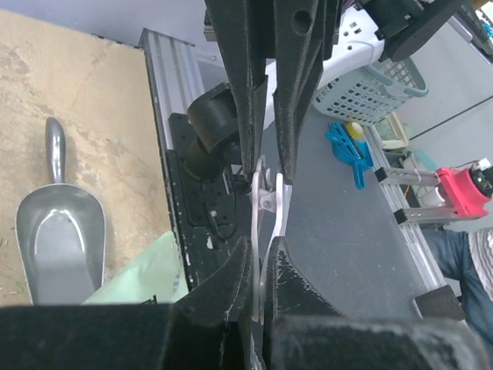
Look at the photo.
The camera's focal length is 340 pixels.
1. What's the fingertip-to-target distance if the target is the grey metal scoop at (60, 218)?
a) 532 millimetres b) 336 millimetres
b
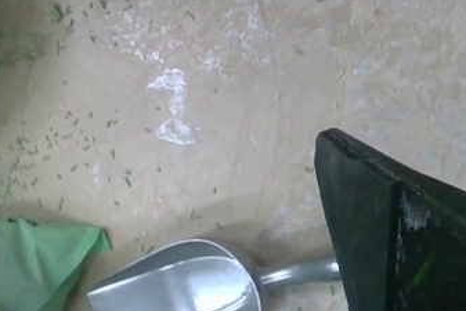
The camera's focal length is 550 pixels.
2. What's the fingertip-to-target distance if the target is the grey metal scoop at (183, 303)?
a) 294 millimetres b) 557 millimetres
a
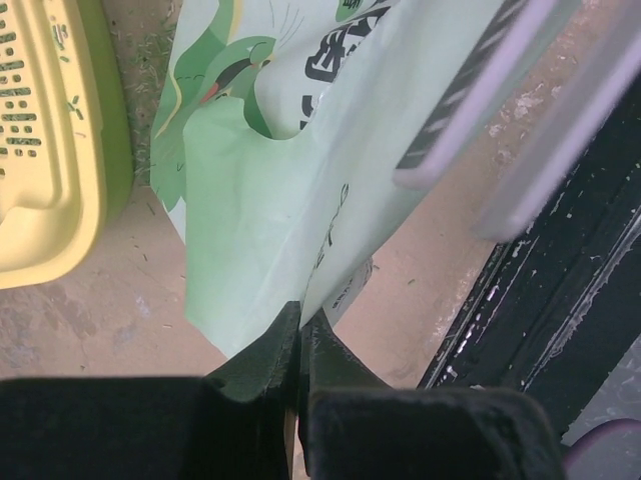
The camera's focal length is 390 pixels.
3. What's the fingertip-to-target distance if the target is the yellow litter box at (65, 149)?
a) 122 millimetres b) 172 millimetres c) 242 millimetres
b
